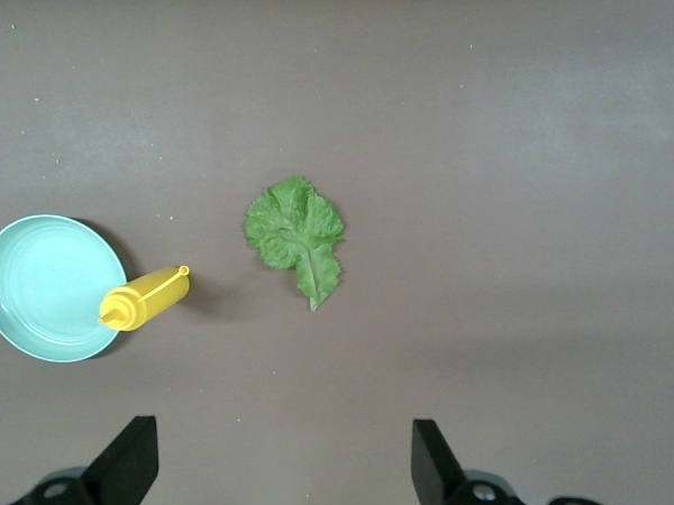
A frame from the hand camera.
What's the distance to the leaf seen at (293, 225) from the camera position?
0.550 m
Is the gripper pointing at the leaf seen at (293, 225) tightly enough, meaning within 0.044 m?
No
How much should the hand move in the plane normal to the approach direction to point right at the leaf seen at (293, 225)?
0.015 m left; 0.073 m up
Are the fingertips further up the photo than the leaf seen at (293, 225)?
No
